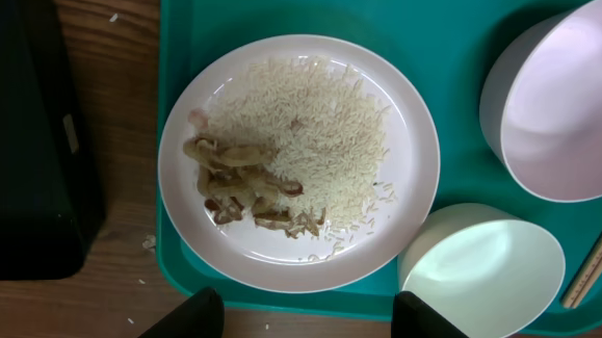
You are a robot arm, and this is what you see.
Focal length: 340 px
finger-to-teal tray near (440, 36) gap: 7.5 inches
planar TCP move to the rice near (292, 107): 0.4 inches left / 0.9 inches up
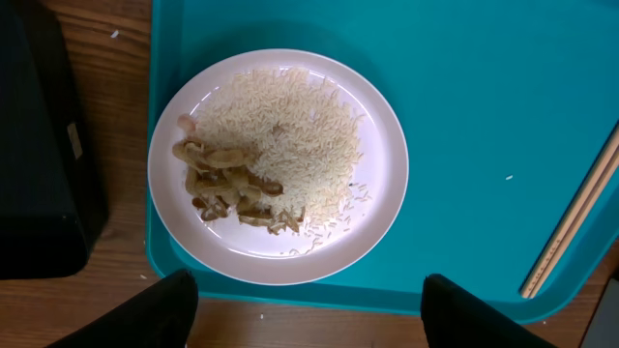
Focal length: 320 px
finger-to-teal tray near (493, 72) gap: 8.7 inches
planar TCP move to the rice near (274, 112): 1.0 inches left / 0.6 inches up
